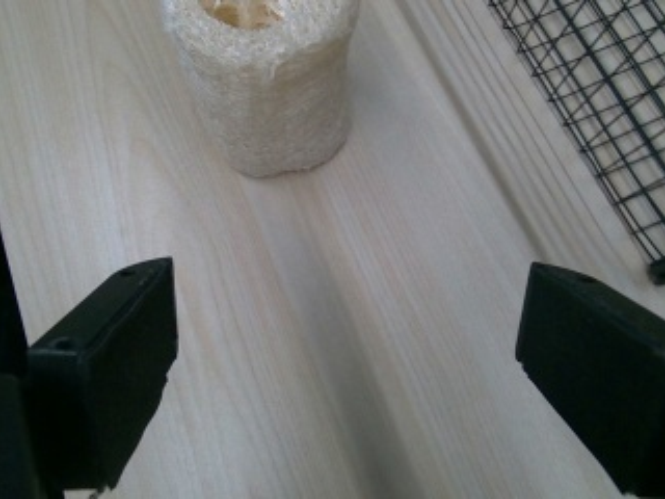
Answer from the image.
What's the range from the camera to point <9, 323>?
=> Its depth is about 0.277 metres.
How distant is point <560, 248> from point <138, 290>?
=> Around 0.166 metres.
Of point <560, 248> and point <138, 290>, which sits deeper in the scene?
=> Point <560, 248> is deeper.
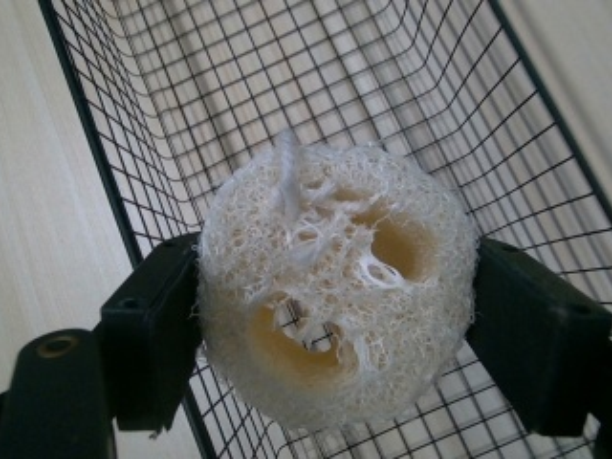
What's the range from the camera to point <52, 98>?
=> Its depth is about 0.232 metres.
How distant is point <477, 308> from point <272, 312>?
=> Around 0.042 metres.
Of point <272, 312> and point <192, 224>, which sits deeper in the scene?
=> Point <192, 224> is deeper.
